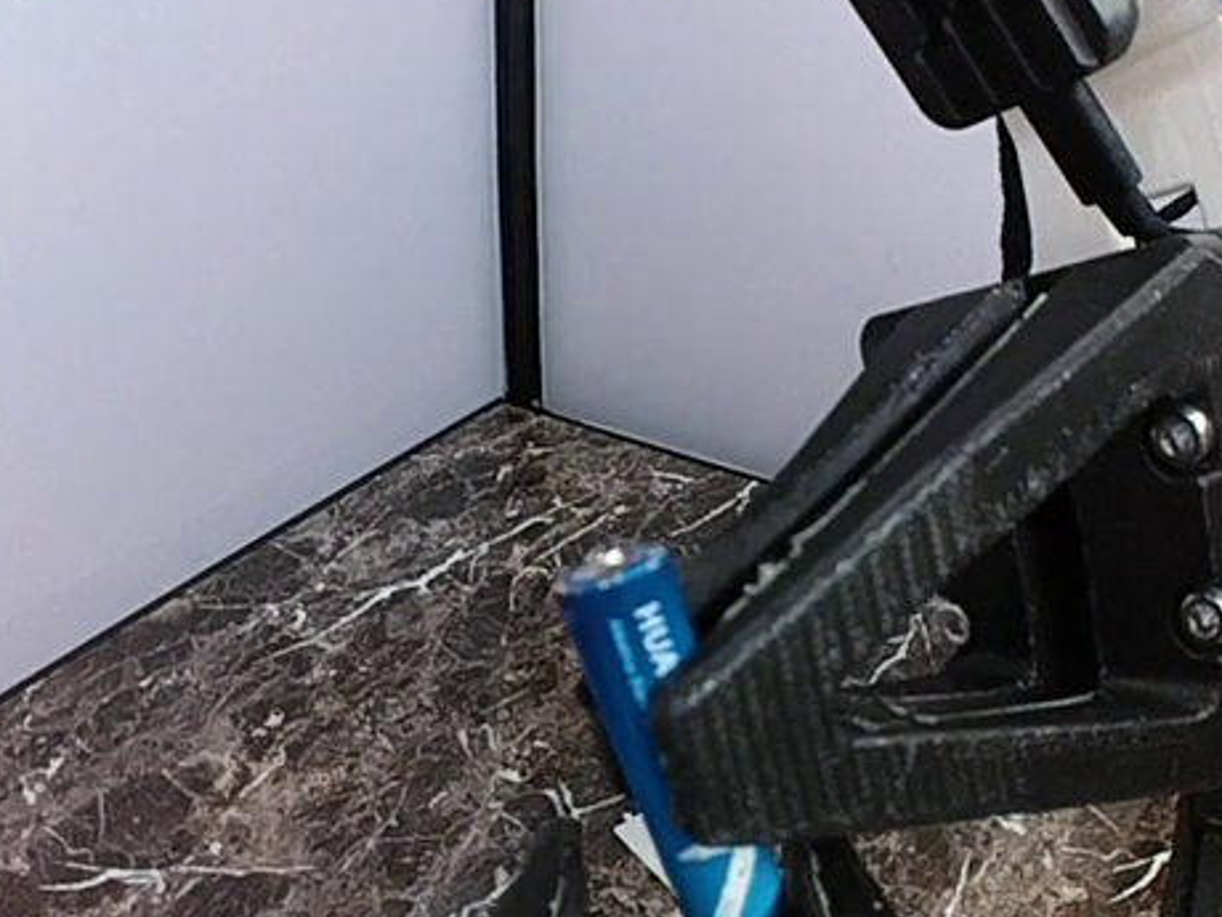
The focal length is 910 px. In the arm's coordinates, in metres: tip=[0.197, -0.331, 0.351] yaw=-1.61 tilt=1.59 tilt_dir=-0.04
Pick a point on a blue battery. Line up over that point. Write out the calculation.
Blue battery: at (628, 615)
Where the gripper would land: (690, 851)
Error right in the picture ≈ -0.007 m
Error up in the picture ≈ 0.000 m
Picture right, in the arm's axes = (cos(yaw), sin(yaw)) = (cos(-1.61), sin(-1.61)) = (-0.039, -0.999)
Picture up, in the arm's axes = (-sin(yaw), cos(yaw)) = (0.999, -0.039)
Move = error right × picture right + error up × picture up = -0.007 × (-0.039, -0.999) + 0.000 × (0.999, -0.039) = (0.000, 0.007) m
Target = tip + move = (0.197, -0.331) + (0.000, 0.007) = (0.197, -0.324) m
Distance to move = √(0.000² + 0.007²) = 0.007 m
Already lined up (within 0.02 m)? 0.007 < 0.02, so yes
